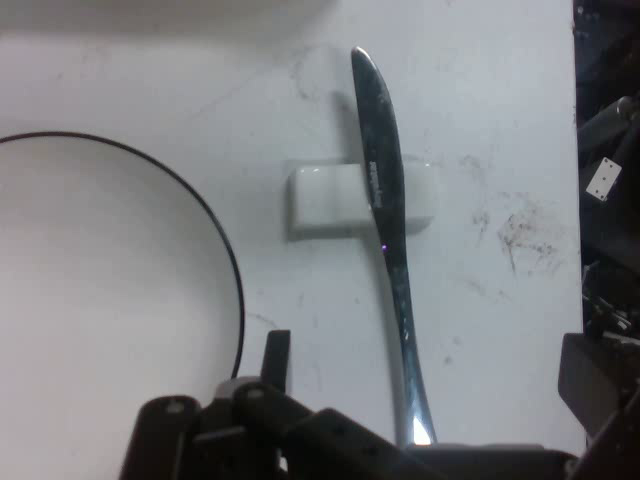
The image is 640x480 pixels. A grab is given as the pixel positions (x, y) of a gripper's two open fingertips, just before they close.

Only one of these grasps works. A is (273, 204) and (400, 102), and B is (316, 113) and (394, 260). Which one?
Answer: A

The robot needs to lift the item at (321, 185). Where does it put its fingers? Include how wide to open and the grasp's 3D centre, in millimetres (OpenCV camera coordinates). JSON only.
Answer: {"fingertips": [[279, 215], [438, 161]], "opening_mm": 87, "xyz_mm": [20, -26, 310]}

